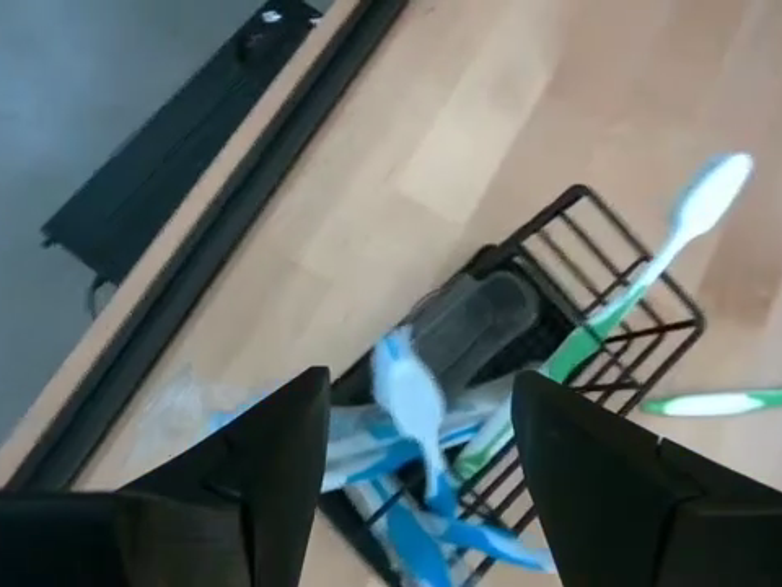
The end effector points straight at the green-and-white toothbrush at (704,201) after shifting 11cm right and 2cm up.
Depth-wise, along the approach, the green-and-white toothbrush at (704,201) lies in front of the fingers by 9cm.
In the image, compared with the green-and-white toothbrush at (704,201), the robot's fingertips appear lower.
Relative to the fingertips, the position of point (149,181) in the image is higher.
